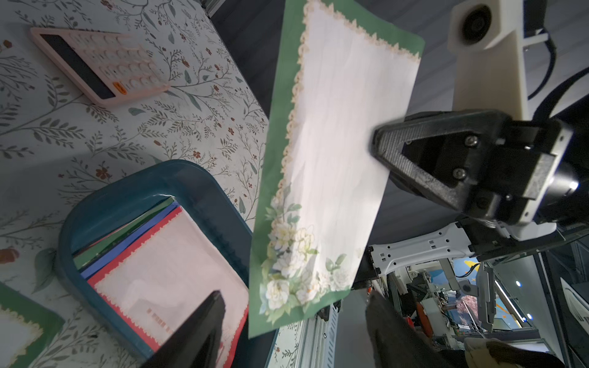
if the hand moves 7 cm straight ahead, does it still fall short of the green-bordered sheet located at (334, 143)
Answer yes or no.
No

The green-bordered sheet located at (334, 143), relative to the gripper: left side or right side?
Right

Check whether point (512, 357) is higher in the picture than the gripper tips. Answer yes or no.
No

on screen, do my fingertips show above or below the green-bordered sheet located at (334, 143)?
Below

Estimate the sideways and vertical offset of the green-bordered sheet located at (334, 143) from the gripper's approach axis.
Right 2.3 cm and up 5.4 cm

